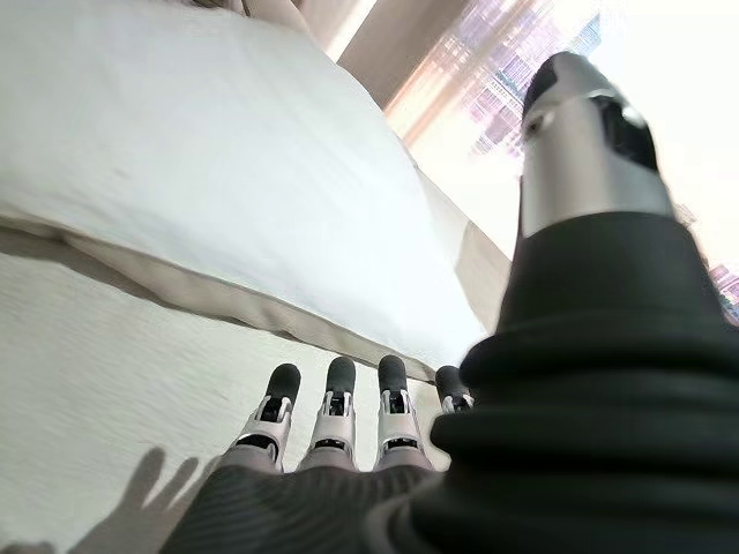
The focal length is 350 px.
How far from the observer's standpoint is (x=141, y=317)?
1.091ft

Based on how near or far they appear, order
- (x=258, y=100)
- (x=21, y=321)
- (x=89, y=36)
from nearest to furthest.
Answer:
(x=21, y=321)
(x=89, y=36)
(x=258, y=100)

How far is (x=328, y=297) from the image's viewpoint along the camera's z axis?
1.330ft

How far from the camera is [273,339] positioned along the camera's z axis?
0.370 m

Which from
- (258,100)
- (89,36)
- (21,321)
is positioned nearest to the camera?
(21,321)

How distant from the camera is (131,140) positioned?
367mm

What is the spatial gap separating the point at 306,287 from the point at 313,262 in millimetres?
40

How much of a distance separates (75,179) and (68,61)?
0.560ft

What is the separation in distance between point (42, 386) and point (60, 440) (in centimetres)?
4.7

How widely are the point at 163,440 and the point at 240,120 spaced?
0.427 meters

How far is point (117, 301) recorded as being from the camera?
33.1 centimetres

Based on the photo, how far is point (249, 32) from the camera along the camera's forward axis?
2.599 ft

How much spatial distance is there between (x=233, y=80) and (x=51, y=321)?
466 millimetres

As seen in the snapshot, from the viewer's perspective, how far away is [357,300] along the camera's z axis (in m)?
0.428

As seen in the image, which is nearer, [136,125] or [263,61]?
[136,125]

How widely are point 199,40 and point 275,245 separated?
0.447 m

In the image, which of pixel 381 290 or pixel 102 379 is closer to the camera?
pixel 102 379

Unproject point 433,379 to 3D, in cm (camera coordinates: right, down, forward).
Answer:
(9.6, 13.2, 46.7)

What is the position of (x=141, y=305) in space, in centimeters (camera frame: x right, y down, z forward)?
(-20.4, 2.5, 33.6)

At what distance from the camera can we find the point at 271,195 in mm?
454

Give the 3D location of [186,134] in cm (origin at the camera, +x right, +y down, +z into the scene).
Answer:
(-20.4, -16.9, 42.3)

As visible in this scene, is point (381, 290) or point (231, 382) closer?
point (231, 382)

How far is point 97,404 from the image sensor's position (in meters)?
0.300
